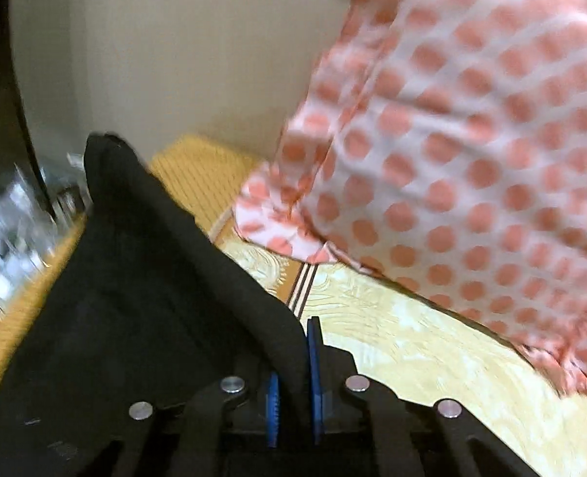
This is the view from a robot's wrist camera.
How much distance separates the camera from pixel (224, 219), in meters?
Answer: 0.312 m.
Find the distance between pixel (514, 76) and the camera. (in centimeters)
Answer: 18.6 cm.
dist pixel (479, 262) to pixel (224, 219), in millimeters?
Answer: 276 mm.
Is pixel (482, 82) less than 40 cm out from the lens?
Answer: Yes.
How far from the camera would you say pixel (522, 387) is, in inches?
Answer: 10.2 in.
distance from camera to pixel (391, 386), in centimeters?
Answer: 23.4 cm.
